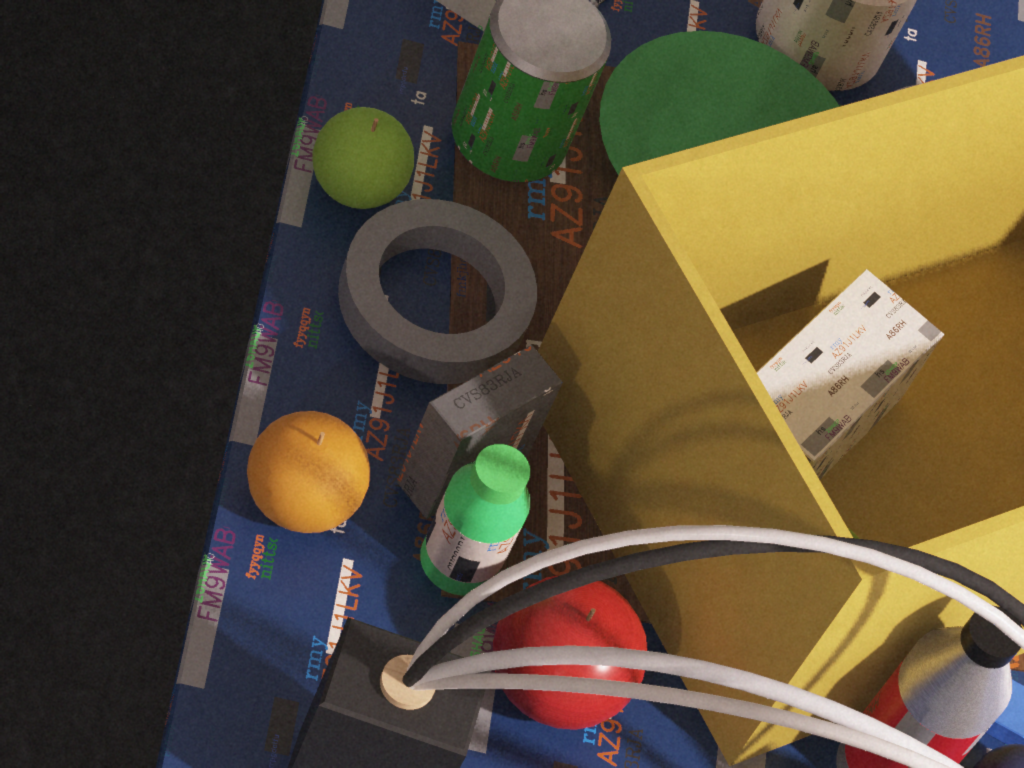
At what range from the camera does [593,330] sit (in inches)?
65.23

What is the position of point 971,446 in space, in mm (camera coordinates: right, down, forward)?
(278, 38, 1809)

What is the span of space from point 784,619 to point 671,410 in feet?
0.428

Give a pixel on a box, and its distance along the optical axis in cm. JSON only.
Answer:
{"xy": [478, 423], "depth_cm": 162.8}

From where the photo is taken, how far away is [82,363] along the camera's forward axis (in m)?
2.716

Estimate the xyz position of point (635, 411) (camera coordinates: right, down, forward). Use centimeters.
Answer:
(6.8, 1.5, 163.9)

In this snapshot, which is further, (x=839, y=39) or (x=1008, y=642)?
(x=839, y=39)

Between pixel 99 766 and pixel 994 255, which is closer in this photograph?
pixel 994 255

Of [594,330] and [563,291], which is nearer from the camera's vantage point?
[594,330]

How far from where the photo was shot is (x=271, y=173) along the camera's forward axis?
2.879 m

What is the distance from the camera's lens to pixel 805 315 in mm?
1831

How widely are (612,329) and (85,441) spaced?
3.700 ft

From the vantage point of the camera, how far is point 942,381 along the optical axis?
6.003 feet

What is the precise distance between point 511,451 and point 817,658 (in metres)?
0.198

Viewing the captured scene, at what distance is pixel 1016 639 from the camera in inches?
53.22

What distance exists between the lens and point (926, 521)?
1.772m

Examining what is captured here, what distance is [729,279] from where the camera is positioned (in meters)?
1.745

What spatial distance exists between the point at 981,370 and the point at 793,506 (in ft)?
1.195
